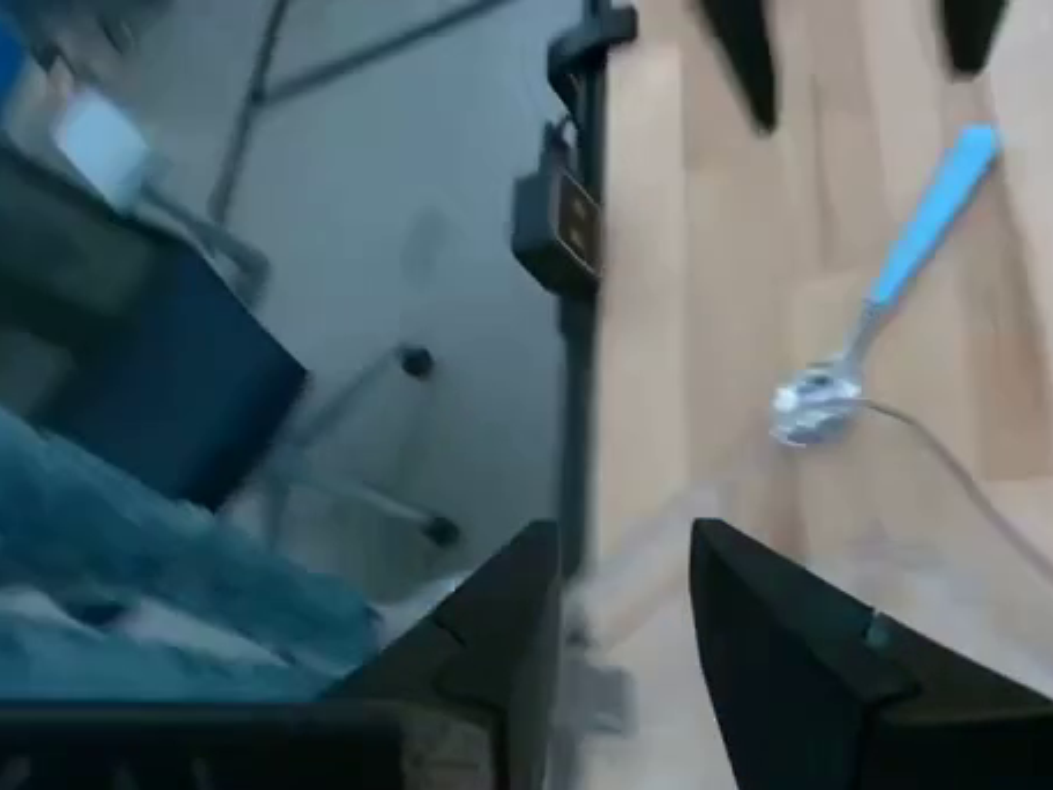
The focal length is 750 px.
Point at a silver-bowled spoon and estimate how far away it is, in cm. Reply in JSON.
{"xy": [816, 403], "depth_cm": 30.0}
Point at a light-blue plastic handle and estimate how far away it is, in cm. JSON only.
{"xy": [971, 158], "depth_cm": 30.9}
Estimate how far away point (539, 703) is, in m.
0.078
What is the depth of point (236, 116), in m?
2.462
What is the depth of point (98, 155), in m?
0.961
